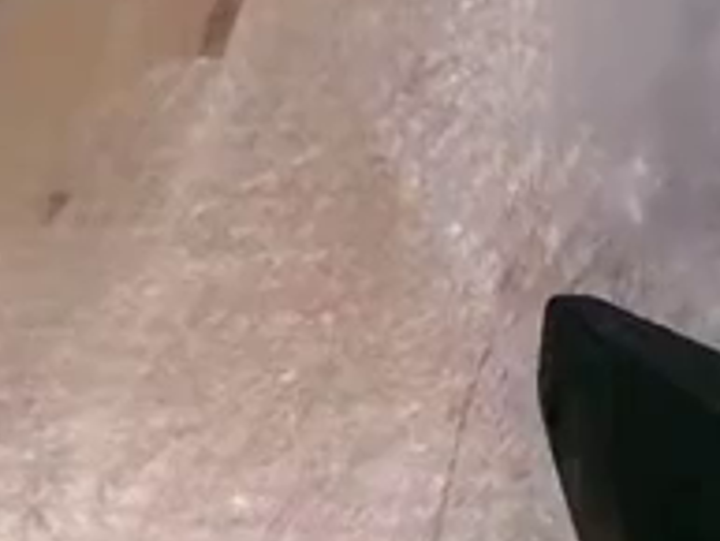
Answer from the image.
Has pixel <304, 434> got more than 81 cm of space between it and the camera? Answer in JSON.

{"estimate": false}

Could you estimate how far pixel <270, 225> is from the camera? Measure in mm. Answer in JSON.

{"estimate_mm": 361}

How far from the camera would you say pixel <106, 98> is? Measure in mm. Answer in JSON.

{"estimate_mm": 385}

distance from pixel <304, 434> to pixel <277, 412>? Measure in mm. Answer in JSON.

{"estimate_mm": 10}

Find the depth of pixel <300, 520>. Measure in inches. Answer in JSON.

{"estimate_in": 13.0}

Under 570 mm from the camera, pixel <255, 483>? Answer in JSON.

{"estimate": true}

